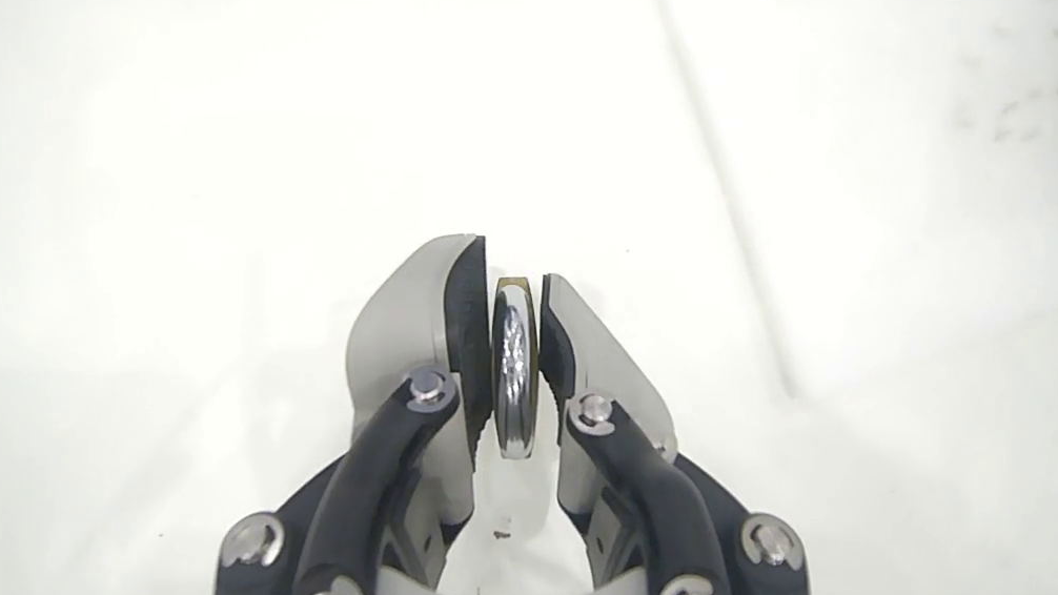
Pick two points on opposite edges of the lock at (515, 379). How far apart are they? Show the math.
True span ≈ 4.2 cm
Opposite edges: (513, 277), (518, 458)
Span in pixels = √((518 − 513)² + (458 − 277)²) = 181 px
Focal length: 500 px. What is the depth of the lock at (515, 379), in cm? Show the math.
Depth = focal length × true span / span in pixels = 500 × 4.2 / 181 = 11.6 cm
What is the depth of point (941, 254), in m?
0.169
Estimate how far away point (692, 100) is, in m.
0.166
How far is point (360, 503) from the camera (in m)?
0.073
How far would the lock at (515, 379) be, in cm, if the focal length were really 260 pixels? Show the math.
Depth = focal length × true span / span in pixels = 260 × 4.2 / 181 = 6.0 cm
